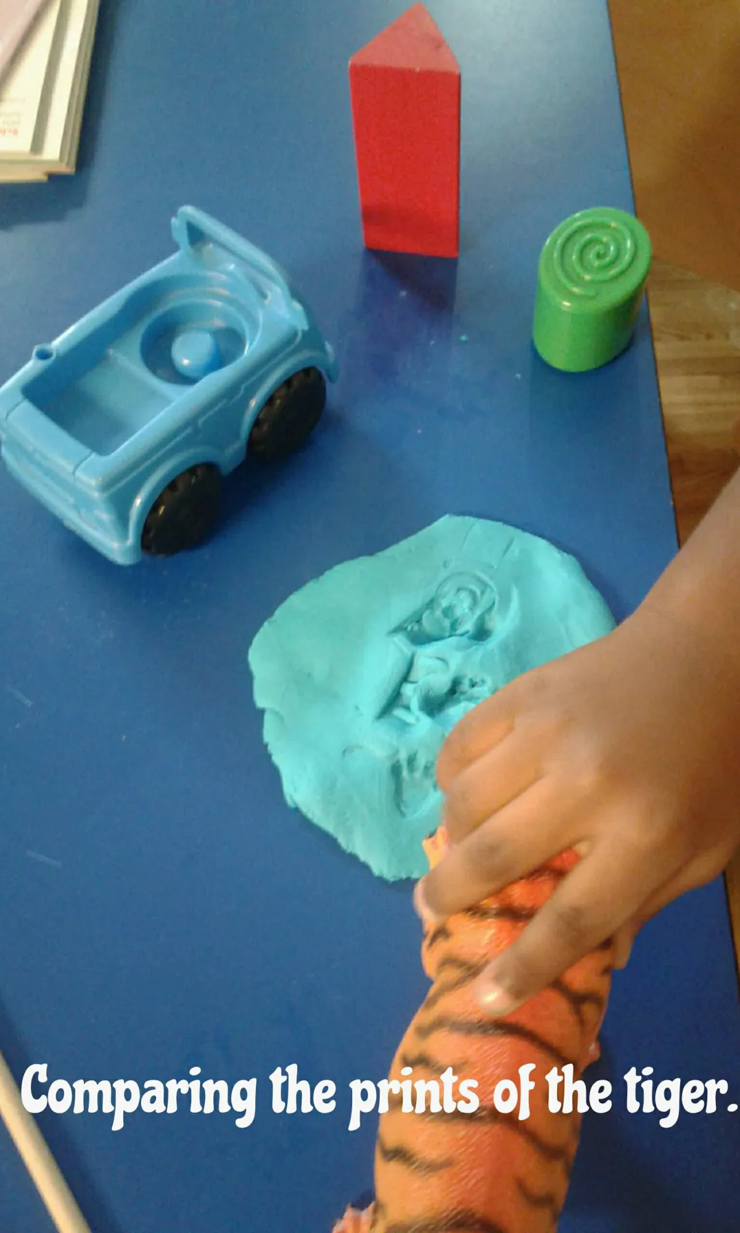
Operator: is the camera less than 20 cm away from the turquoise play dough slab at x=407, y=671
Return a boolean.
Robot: False
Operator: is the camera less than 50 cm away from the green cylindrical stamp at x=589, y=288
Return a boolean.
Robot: True
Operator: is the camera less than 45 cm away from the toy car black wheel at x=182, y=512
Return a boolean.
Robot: True
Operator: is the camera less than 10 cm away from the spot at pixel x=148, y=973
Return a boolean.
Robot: False
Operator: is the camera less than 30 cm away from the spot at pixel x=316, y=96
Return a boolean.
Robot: False
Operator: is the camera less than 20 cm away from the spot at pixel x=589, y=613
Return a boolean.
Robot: False
